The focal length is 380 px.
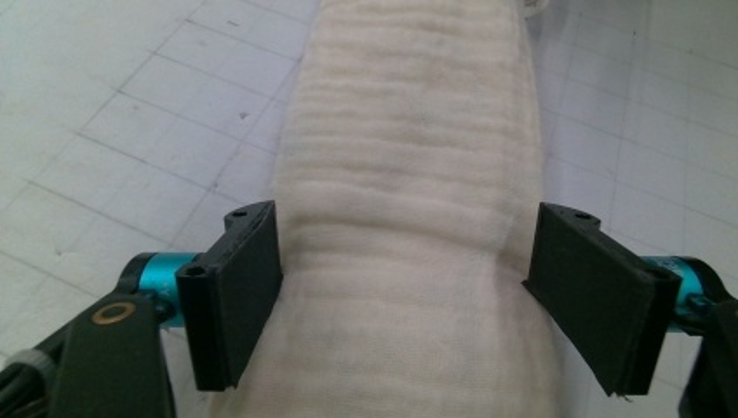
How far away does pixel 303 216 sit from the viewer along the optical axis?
91mm

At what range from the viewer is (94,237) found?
0.349 feet

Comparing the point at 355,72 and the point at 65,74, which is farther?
the point at 65,74

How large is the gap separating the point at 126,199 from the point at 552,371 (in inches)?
4.86

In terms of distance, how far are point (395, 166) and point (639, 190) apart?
9.1cm

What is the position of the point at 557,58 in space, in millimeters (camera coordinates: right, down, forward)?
(76, -61, 151)

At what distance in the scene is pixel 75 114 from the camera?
12.3 cm

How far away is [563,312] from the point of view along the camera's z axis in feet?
0.253

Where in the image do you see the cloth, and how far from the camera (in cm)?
[409, 175], 9.6 cm

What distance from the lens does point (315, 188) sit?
93 mm

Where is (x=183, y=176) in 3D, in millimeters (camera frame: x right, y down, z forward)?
(-57, -10, 117)

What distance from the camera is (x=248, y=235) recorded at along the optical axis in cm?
7.3

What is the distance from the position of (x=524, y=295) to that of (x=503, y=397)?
0.075 ft

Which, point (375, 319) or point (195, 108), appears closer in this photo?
point (375, 319)

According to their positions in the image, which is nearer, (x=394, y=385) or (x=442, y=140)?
(x=394, y=385)

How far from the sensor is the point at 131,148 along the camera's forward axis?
0.391 ft

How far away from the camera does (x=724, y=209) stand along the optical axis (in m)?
0.127

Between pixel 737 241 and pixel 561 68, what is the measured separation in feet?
0.274
